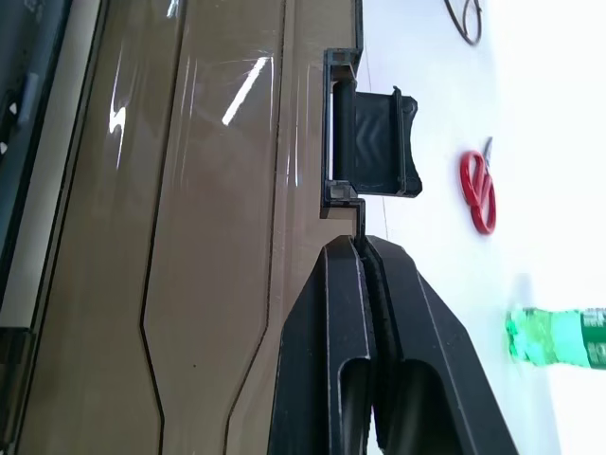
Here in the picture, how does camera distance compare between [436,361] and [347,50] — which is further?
[347,50]

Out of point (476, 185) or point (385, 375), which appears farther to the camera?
point (476, 185)

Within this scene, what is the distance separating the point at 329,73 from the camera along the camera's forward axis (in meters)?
0.12

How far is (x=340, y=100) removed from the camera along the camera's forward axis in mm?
113

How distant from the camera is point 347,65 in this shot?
116 mm

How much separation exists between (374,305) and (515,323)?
0.47 meters

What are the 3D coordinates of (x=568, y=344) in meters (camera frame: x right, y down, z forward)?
(0.299, 0.130, 0.408)

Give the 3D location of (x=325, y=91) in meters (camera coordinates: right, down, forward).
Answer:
(0.008, -0.042, 0.117)

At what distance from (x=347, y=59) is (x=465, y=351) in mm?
93

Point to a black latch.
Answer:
(375, 142)

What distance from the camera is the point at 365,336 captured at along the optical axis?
60mm

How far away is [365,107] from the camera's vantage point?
4.53 inches

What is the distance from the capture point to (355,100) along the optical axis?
0.11 meters

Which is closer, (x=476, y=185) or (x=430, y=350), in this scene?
(x=430, y=350)

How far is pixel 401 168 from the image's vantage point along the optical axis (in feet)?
0.36

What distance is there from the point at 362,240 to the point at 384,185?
1.02 inches

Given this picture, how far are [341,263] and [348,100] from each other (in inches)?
2.37

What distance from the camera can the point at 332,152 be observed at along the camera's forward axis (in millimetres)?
110
